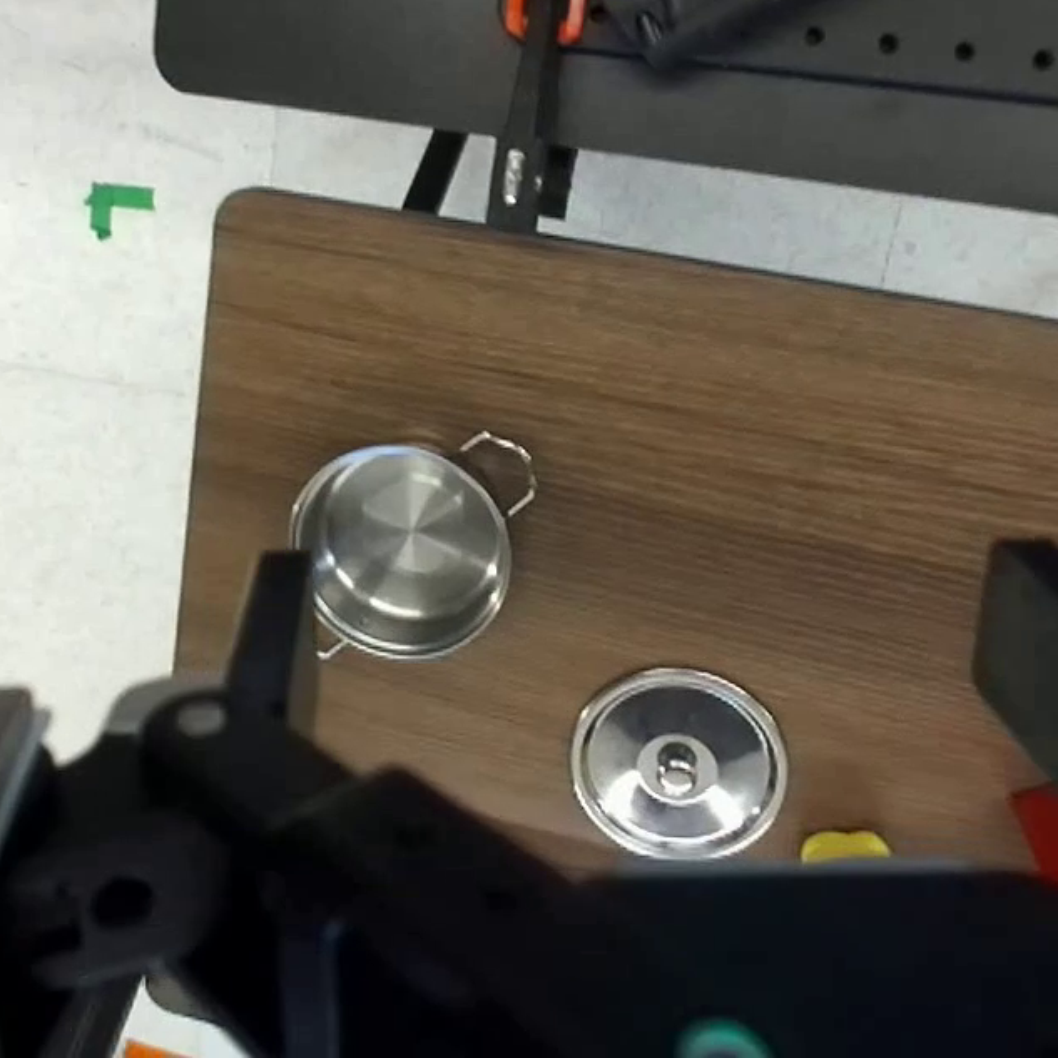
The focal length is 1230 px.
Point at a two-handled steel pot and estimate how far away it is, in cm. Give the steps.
Position in the image: (406, 550)
Edges: (401, 445), (401, 661)
Size in the image = 661 - 445 = 216 px
Real size ~ 10.1 cm
Depth = focal length * real size / size in the image = 1230 * 10.1 / 216 = 57.5 cm
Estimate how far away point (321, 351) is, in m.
0.561
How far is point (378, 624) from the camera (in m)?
0.578
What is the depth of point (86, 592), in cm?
153.7
